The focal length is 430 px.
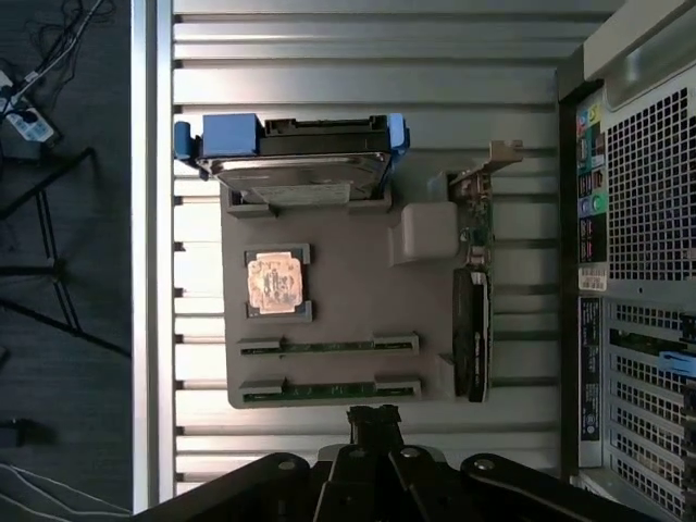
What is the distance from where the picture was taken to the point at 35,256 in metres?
1.185

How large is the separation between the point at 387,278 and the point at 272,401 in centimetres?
13.6

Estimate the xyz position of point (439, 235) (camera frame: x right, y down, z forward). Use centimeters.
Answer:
(4.9, -1.6, 22.5)

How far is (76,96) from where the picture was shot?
3.942 feet

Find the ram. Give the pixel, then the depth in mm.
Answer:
(330,345), 353 mm

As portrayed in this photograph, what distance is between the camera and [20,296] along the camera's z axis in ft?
3.896

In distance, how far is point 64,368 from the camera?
1195 mm

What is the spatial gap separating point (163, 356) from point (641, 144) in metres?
0.397

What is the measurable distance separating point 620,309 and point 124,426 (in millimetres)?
1271

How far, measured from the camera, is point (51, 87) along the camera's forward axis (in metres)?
1.202

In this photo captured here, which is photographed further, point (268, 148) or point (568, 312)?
point (568, 312)

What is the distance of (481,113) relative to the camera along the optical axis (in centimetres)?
37.2

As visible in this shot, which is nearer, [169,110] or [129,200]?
[169,110]

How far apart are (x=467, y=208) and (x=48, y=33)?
4.684 ft

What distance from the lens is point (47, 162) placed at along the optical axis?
1197 mm

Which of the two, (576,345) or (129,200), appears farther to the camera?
(129,200)

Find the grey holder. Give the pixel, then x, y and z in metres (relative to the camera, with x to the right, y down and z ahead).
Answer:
(353,294), at (0.006, 0.023, 0.361)

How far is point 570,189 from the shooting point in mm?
352

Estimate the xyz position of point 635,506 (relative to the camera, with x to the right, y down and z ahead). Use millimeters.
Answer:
(204, 169, 299)
